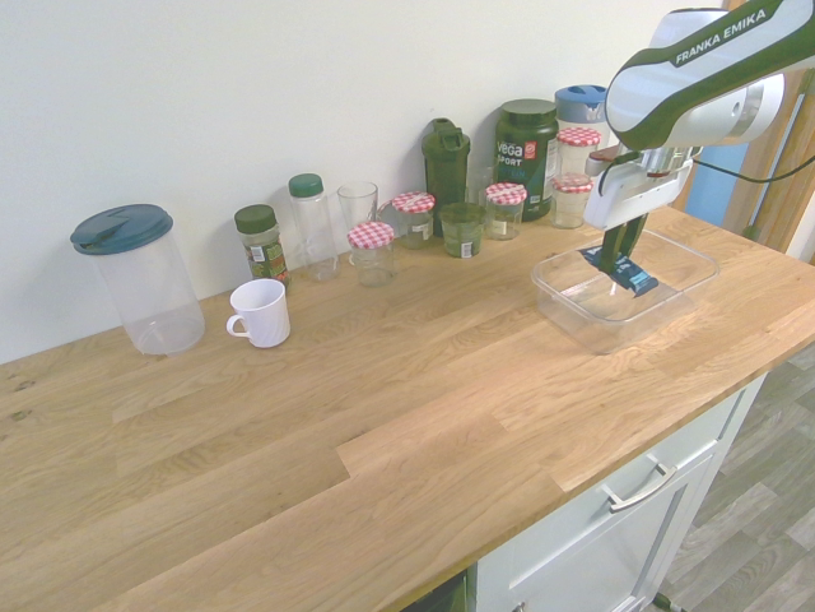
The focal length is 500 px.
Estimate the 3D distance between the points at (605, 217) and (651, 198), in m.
0.105
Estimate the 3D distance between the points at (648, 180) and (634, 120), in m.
0.181
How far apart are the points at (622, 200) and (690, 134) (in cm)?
13.9
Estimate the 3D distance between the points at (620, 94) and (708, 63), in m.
0.095
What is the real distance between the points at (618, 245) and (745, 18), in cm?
35.3
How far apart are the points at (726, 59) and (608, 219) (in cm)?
25.0
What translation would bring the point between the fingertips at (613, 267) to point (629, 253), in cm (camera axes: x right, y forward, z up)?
1.9, -1.5, 2.0
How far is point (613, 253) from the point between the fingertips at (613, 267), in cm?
4.5
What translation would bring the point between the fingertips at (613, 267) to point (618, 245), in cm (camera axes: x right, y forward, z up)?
-1.4, -5.2, 2.7
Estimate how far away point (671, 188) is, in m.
0.726
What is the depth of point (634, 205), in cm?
68.2
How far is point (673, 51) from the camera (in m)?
0.470
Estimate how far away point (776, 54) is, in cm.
38.9
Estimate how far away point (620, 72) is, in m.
0.530
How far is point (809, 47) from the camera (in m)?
0.373
